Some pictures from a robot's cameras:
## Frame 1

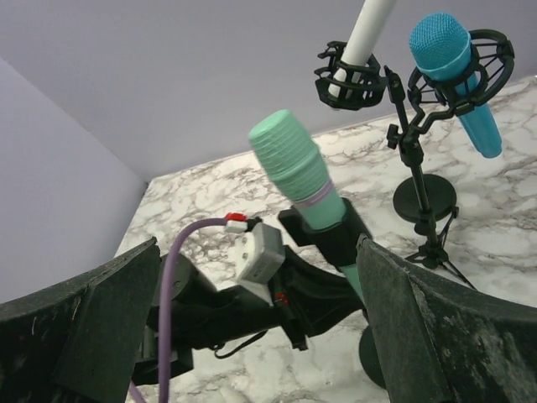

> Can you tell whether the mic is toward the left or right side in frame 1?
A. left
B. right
B.
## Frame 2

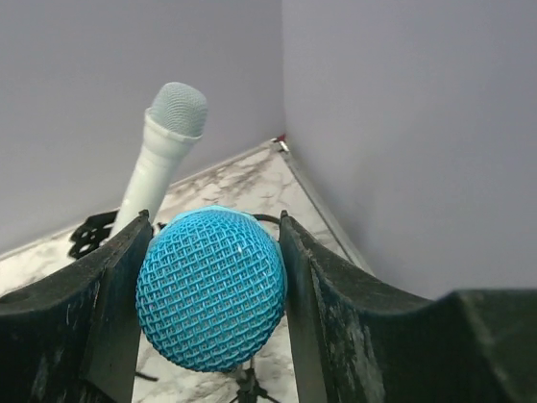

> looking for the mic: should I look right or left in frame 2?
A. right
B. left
B.
